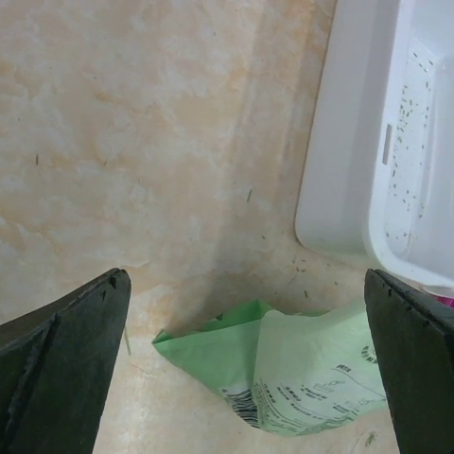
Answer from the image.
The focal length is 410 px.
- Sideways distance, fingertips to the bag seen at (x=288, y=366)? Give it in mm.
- 32 millimetres right
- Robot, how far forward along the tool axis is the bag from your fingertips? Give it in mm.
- approx. 40 millimetres
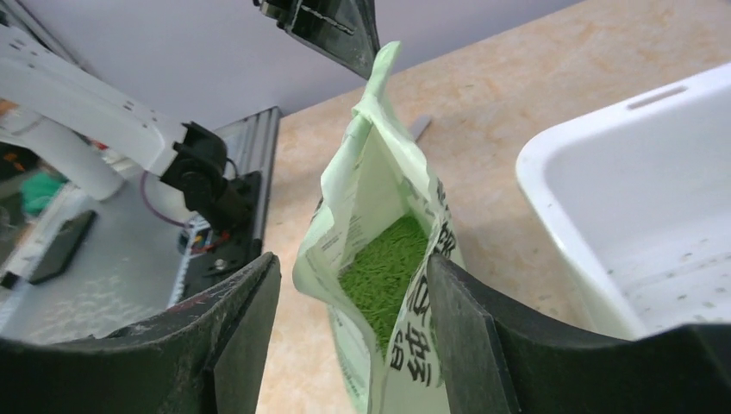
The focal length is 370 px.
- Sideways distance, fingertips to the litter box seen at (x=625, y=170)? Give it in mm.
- 194 millimetres right
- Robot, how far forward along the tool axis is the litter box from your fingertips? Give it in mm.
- approx. 115 millimetres
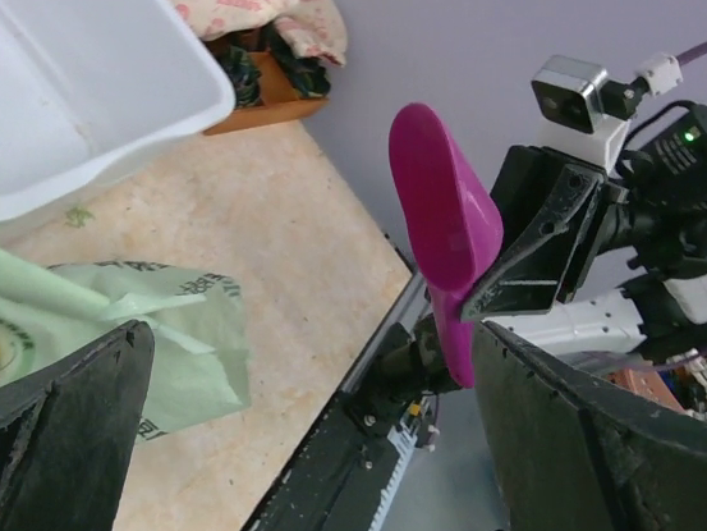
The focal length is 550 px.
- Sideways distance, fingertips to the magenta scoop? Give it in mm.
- 73 millimetres right
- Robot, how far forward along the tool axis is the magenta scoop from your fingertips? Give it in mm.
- approx. 128 millimetres
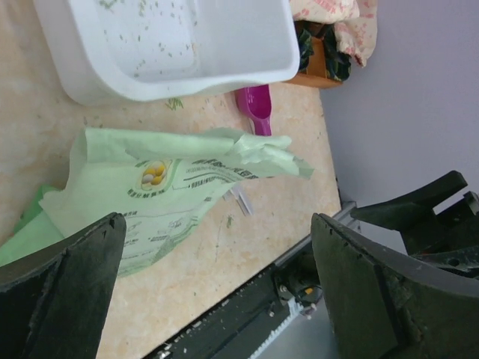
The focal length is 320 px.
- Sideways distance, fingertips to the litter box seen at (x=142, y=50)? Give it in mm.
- 103 millimetres left
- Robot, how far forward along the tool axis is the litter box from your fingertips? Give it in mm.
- approx. 341 millimetres
